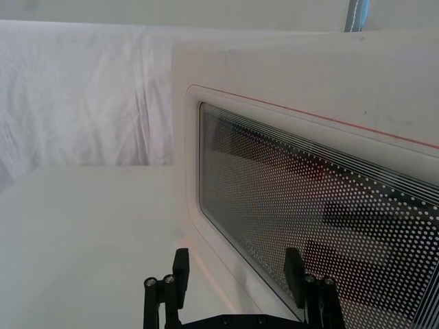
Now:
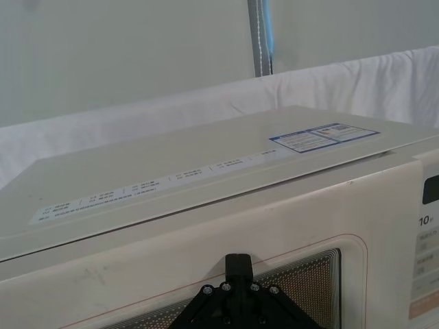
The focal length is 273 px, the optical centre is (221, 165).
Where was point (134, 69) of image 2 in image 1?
[245, 14]
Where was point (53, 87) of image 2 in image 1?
[181, 14]
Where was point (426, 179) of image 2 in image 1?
out of view
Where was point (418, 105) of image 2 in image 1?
out of view
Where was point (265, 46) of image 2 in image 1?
[359, 18]
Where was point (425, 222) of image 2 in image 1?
out of view
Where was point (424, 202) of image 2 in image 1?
out of view
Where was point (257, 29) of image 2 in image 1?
[356, 0]
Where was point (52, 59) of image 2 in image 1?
out of view
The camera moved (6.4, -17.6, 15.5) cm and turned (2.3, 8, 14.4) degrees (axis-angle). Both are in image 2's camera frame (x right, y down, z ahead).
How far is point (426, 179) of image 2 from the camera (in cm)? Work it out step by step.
Same point in image 1: out of view, so can't triangulate
Depth ≈ 21.3 cm
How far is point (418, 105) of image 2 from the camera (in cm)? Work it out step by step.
Same point in image 1: out of view, so can't triangulate
Depth ≈ 66.3 cm
